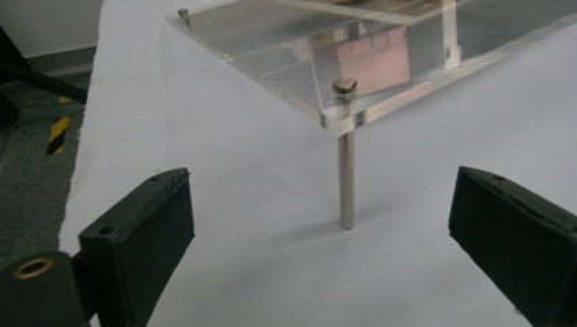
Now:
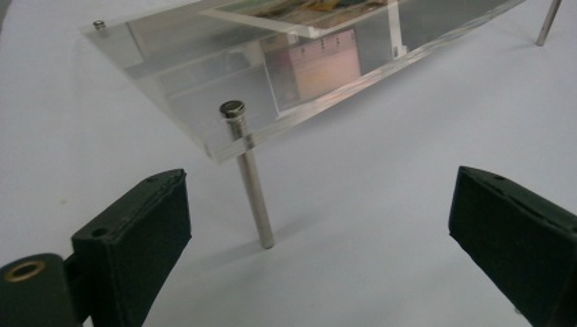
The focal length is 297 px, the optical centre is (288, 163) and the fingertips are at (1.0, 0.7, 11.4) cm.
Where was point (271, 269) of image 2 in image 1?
[348, 249]
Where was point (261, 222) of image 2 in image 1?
[346, 202]
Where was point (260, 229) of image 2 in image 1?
[343, 209]
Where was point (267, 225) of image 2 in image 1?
[351, 205]
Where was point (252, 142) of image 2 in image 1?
[362, 120]
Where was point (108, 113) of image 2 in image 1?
[193, 94]
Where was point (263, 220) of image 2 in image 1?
[348, 199]
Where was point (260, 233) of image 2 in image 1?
[342, 213]
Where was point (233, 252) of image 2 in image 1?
[314, 230]
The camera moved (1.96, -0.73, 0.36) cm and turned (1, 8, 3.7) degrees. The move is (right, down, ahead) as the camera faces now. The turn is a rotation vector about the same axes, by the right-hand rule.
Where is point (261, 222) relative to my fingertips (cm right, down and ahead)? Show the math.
In image 1: (346, 202)
Lens distortion: small
With the camera's turn undone = (346, 202) rotated by (-1, -8, -3.7) degrees = (306, 204)
Shift in x = 306 - 261 = 45 px
Pixels from centre = 306 - 288 = 18 px
Depth = (focal length · move right - pixels from centre · move ahead) / shift = (297 · 1.96 - 18 · 0.36) / 45 = (582.12 - 6.48) / 45 = 575.64 / 45 = 12.8 cm
Right of the camera = (x - centre x) · depth / focal length = (261 - 288) · 12.8 / 297 = -1.2 cm
Down from the camera = (y - centre y) · depth / focal length = (222 - 163) · 12.8 / 297 = 2.5 cm
Offset = (right, down, depth) - fingertips = (-1.2, 2.5, 12.8) - (1.0, 0.7, 11.4) = (-2.2, 1.8, 1.4) cm
Between the fingers? no
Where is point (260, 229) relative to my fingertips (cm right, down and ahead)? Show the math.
In image 1: (343, 209)
Lens distortion: small
With the camera's turn undone = (343, 209) rotated by (-1, -8, -3.7) degrees = (304, 211)
Shift in x = 304 - 260 = 44 px
Pixels from centre = 304 - 288 = 16 px
Depth = (focal length · move right - pixels from centre · move ahead) / shift = (297 · 1.96 - 16 · 0.36) / 44 = (582.12 - 5.76) / 44 = 576.36 / 44 = 13.1 cm
Right of the camera = (x - centre x) · depth / focal length = (260 - 288) · 13.1 / 297 = -1.2 cm
Down from the camera = (y - centre y) · depth / focal length = (229 - 163) · 13.1 / 297 = 2.9 cm
Offset = (right, down, depth) - fingertips = (-1.2, 2.9, 13.1) - (1.0, 0.7, 11.4) = (-2.2, 2.2, 1.7) cm
Between the fingers? no
